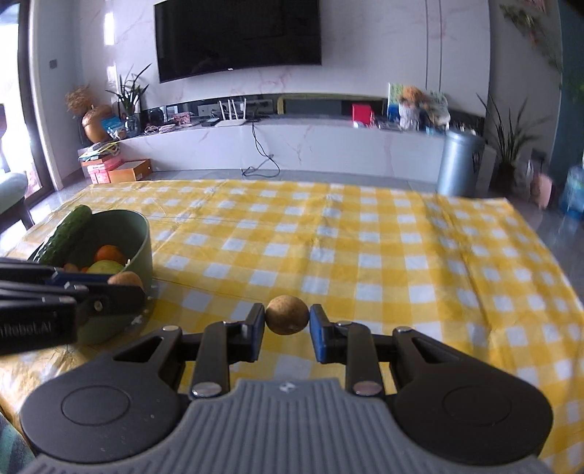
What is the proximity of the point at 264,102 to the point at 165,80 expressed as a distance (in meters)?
0.79

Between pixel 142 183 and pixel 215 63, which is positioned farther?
pixel 215 63

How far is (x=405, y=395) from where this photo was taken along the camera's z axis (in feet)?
0.17

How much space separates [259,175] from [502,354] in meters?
1.61

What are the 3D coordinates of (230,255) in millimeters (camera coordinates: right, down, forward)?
(-76, 14, 360)

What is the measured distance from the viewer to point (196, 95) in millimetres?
1759

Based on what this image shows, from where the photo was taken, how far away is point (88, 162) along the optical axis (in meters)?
1.75

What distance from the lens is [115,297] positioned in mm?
120

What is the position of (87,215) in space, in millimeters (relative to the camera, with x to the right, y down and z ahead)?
(-265, -39, 290)

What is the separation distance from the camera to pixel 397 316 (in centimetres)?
26.3

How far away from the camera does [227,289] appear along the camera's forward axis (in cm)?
30.8

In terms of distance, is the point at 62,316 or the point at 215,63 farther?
the point at 215,63

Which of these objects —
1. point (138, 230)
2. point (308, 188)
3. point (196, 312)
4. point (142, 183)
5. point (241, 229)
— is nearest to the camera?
point (196, 312)

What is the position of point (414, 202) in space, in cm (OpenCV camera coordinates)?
(23.0, -7.9, 45.6)

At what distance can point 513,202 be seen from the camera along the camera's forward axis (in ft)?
4.45

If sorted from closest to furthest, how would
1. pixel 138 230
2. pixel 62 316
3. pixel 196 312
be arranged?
pixel 62 316 → pixel 196 312 → pixel 138 230

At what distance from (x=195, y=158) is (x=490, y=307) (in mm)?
1897

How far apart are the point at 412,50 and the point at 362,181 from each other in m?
0.98

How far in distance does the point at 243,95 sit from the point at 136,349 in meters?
1.99

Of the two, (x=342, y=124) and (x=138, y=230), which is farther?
(x=342, y=124)

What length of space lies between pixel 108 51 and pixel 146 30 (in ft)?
1.58

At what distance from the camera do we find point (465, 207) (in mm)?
456

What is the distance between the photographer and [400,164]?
1548 mm
